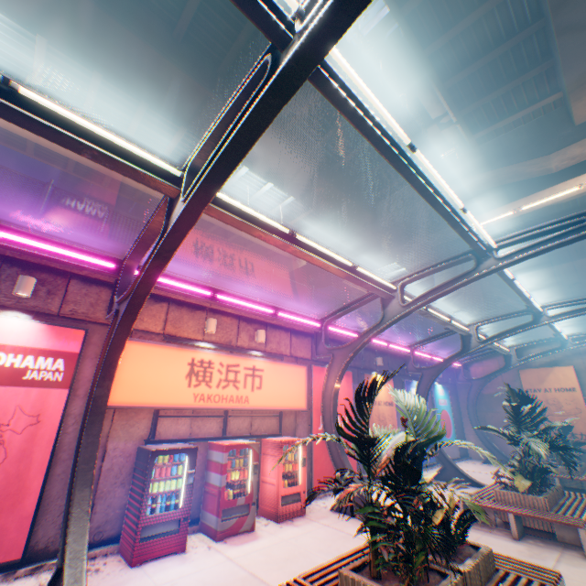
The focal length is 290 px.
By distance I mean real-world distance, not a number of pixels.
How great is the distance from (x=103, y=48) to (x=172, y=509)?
541 inches

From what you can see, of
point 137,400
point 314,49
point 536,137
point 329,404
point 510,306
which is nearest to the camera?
point 314,49

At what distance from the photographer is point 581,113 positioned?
1144cm

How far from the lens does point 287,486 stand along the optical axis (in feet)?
28.0

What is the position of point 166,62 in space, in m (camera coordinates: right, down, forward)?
(-4.34, -7.88, 10.03)

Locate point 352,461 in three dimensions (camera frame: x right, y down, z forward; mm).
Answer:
(2456, 6881, 12000)

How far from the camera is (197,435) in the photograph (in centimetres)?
819

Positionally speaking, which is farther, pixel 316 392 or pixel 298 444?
pixel 316 392

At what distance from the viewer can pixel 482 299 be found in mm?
21969

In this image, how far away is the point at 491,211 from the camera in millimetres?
14891

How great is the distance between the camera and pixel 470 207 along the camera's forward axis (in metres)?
15.6

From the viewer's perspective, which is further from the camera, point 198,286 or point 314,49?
point 198,286

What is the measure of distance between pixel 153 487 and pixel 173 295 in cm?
472

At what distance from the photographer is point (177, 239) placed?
495 centimetres

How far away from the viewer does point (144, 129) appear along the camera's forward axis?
14312mm

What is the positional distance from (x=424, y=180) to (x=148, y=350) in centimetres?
754

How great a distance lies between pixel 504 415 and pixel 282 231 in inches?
828

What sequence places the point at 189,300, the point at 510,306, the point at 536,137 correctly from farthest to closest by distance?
the point at 510,306
the point at 536,137
the point at 189,300

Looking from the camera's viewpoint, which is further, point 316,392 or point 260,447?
point 316,392

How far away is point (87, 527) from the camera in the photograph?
4664 mm

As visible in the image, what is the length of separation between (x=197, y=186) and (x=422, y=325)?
43.5 meters

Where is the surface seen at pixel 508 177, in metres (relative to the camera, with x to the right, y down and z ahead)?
(10.33, -5.55, 14.03)

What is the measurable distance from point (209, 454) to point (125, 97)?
14.7 metres
